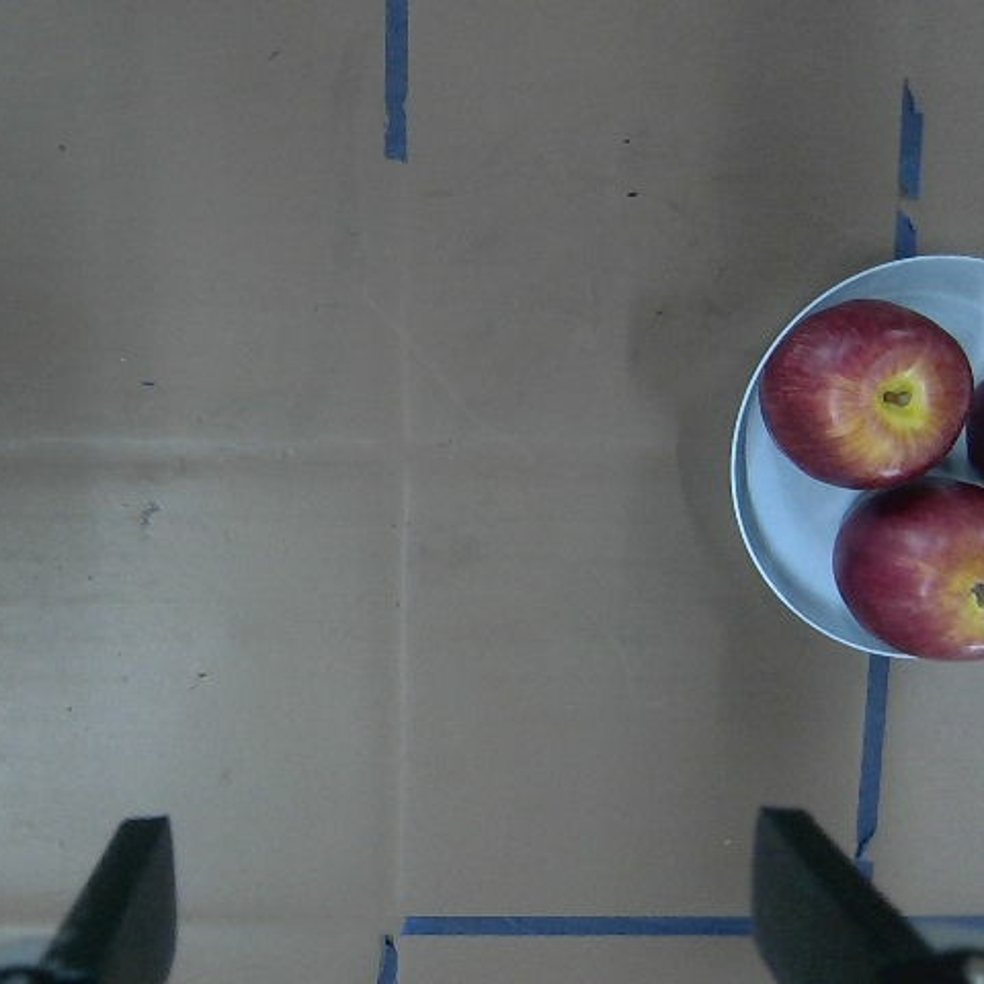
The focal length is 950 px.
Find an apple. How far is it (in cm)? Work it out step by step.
Location: (868, 384)
Edges: (798, 324), (936, 462)
Size in pixels = sqrt((936 - 798)^2 + (462 - 324)^2) = 195 px
Actual size: about 7.7 cm
Distance = focal length * actual size / size in pixels = 950 * 7.7 / 195 = 37.5 cm
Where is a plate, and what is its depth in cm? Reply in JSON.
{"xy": [982, 302], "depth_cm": 43.3}
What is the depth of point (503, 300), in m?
0.439
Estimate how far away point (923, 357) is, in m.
0.374
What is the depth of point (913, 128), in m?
0.432
